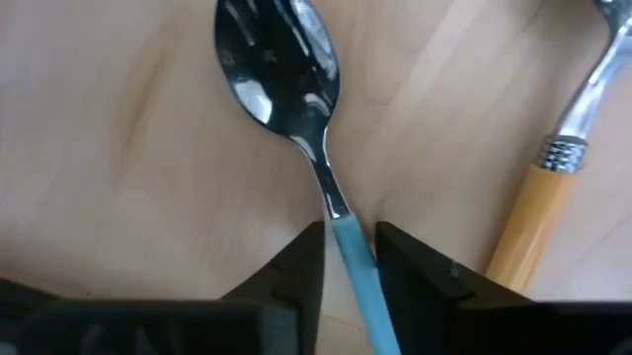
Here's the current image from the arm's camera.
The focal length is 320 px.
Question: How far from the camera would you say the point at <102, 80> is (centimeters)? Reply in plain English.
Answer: The depth is 8.6 cm.

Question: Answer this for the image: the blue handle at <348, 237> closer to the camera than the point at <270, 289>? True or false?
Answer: false

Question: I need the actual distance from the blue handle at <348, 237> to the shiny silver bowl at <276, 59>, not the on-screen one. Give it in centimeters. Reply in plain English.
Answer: Best guess: 5.7 cm.

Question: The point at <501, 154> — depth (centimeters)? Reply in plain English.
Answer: It's about 9.6 cm away.

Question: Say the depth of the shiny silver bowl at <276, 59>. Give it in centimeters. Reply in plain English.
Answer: Estimated at 8.2 cm.

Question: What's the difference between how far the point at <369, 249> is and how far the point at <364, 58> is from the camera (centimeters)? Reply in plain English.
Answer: Approximately 2.0 cm.

